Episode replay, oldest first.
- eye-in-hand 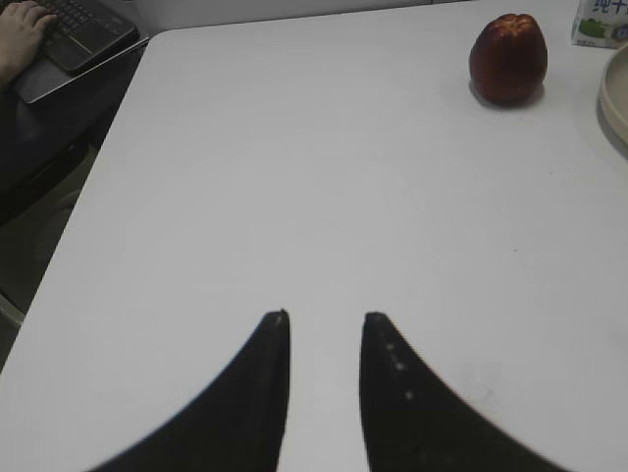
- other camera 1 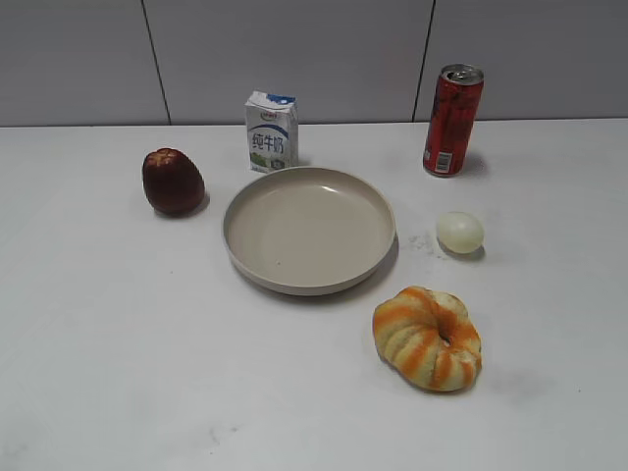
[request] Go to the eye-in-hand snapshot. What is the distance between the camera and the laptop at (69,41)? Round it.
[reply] The camera is 70 cm from the laptop at (69,41).
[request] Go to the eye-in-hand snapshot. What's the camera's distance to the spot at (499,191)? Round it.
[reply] Close to 40 cm.
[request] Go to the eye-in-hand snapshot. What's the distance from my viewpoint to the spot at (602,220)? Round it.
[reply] 37 cm or so.
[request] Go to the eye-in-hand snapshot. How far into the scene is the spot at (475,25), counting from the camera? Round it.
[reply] Maybe 55 cm.
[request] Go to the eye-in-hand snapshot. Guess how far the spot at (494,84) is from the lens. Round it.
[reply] Maybe 44 cm.
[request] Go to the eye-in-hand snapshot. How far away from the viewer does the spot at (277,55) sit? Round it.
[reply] Roughly 57 cm.
